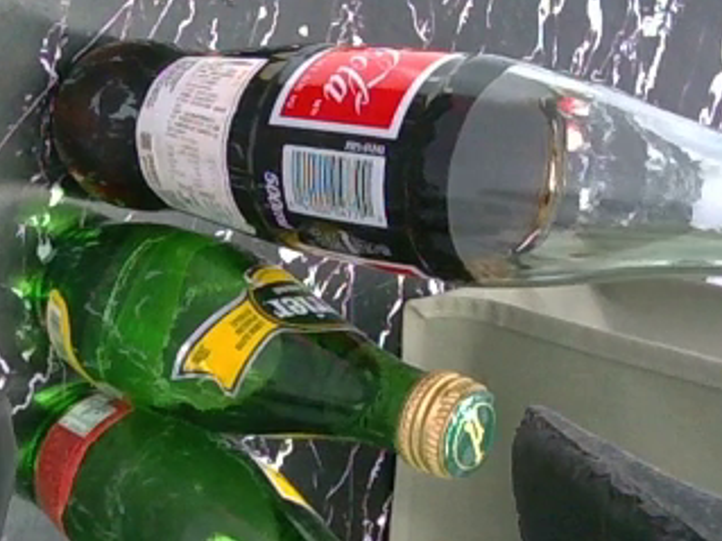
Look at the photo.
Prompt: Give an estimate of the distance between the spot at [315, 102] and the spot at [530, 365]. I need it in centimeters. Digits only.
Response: 29.3

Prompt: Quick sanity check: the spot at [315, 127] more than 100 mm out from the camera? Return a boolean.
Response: True

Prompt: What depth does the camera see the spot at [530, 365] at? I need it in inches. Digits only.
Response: 19.4

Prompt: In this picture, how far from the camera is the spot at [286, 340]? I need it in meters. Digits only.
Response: 0.261

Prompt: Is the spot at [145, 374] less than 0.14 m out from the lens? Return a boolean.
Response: False

